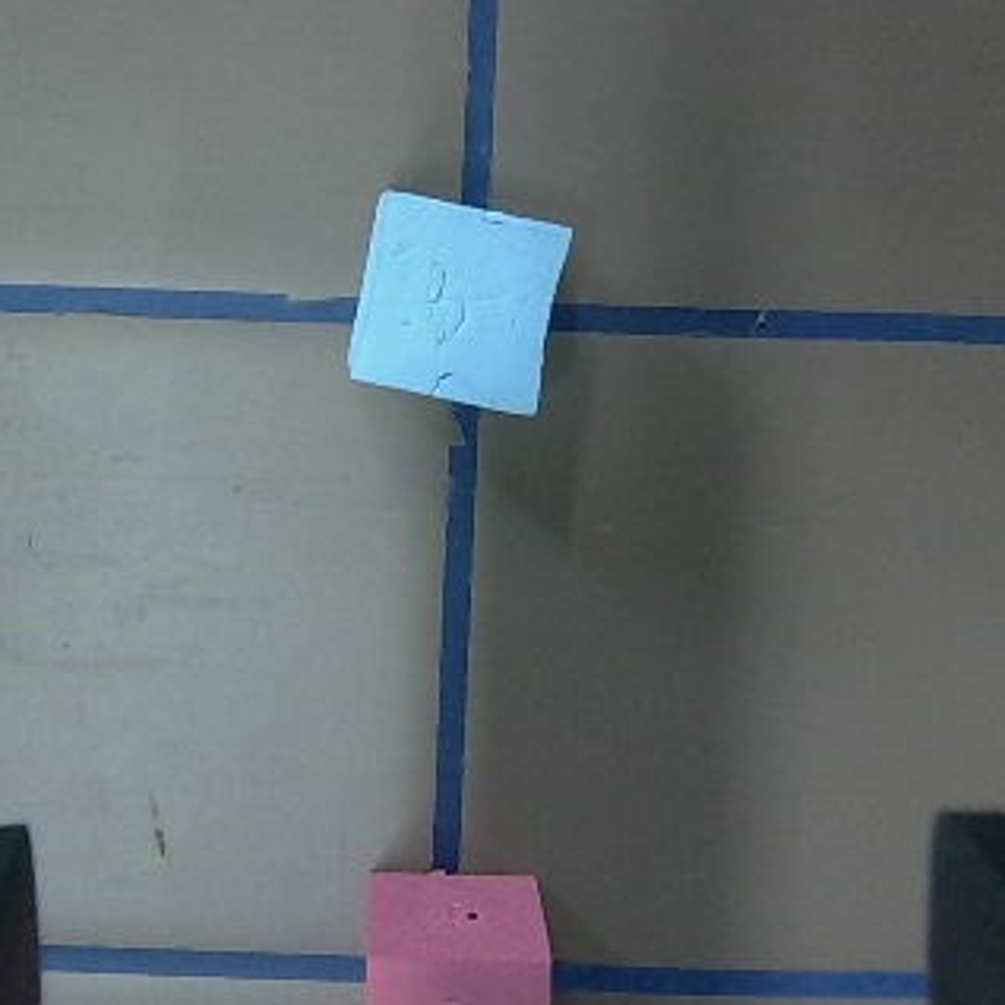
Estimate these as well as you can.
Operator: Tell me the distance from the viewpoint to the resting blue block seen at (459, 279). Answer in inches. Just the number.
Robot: 17.9
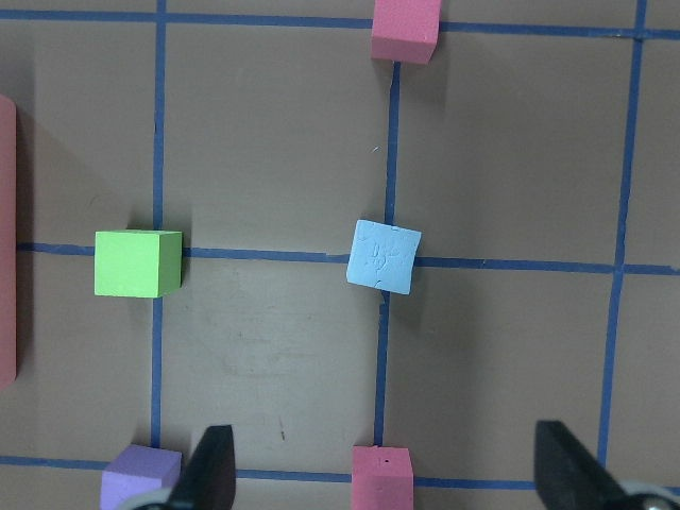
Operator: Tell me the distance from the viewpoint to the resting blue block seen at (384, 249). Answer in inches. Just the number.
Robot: 18.2
